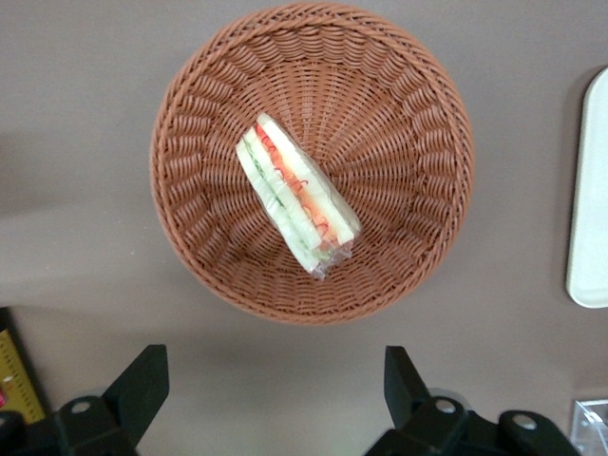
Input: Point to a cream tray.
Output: (591, 190)
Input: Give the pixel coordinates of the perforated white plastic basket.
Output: I can't spot any perforated white plastic basket.
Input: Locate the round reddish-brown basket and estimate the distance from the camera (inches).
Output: (408, 115), 13.8 inches
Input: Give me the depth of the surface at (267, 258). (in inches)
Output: Roughly 15.9 inches.
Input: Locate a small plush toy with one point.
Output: I can't spot any small plush toy.
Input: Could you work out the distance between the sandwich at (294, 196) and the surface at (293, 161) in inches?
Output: Roughly 1.3 inches.
